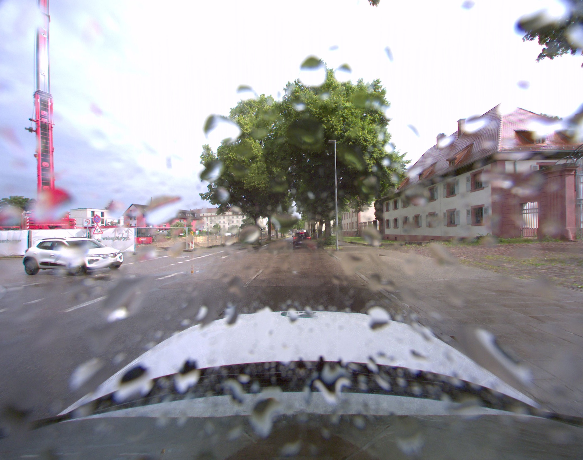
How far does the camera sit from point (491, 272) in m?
6.69

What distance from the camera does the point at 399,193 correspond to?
107ft

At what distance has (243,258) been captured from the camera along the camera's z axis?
12764 mm

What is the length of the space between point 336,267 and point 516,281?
5008mm

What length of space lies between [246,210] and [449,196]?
21.9 metres

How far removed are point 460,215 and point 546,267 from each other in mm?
16083

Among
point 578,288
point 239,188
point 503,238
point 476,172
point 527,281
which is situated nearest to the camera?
point 578,288

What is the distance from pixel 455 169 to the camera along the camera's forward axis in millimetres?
20696

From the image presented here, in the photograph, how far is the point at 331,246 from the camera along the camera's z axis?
2014 cm

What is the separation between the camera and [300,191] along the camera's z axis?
123 ft

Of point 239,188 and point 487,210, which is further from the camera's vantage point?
point 239,188

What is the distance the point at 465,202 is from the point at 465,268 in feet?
54.3

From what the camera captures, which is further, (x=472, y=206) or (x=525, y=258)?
(x=472, y=206)

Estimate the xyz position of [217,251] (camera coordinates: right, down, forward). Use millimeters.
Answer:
(-6392, 1844, 17809)

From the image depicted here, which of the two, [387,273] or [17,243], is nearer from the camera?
[387,273]

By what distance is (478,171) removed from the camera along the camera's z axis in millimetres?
18467

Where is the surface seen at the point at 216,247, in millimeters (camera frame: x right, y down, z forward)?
(-8217, 1892, 22647)

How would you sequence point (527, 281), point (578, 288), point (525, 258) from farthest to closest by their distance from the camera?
point (525, 258) > point (527, 281) > point (578, 288)

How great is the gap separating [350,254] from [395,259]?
12.1 feet

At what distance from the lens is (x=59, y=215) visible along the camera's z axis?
70.0 ft

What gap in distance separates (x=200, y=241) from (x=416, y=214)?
85.5 feet

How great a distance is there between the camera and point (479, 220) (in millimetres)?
18957

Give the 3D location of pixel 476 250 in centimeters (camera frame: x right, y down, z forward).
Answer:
(923, 110, 1115)
